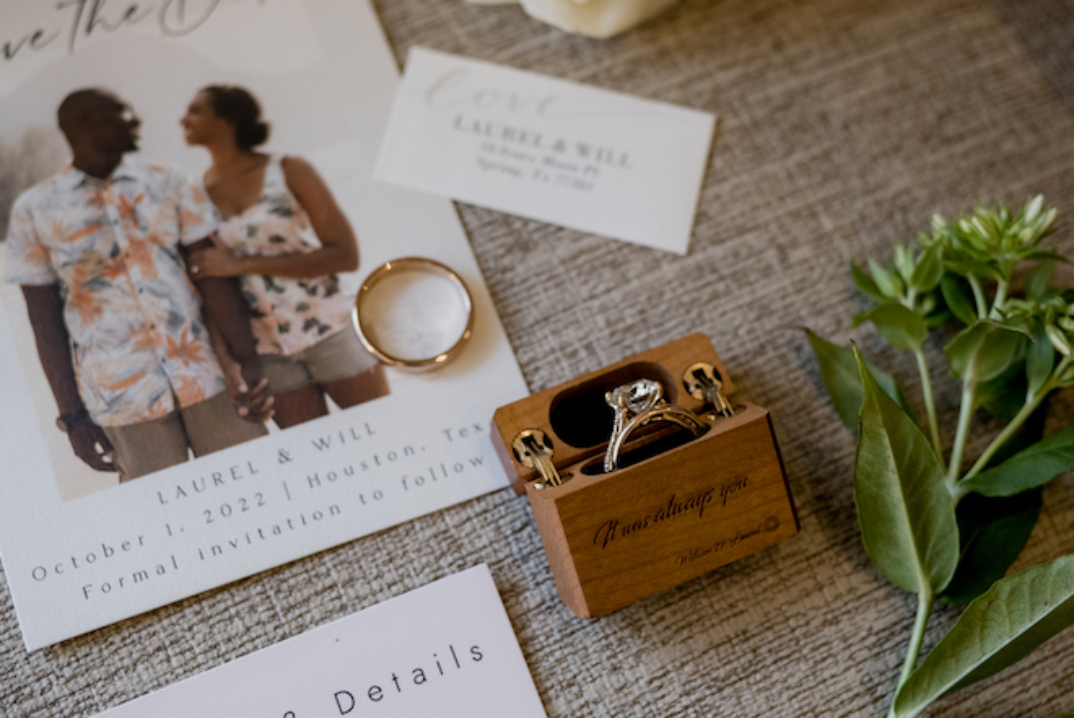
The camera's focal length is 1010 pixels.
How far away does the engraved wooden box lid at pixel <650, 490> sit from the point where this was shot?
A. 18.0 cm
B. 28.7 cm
A.
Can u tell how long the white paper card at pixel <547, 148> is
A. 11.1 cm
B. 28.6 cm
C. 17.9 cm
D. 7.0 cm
D.
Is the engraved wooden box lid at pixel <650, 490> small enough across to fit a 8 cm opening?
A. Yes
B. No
A.
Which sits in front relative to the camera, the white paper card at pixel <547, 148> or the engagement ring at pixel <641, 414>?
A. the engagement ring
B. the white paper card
A.
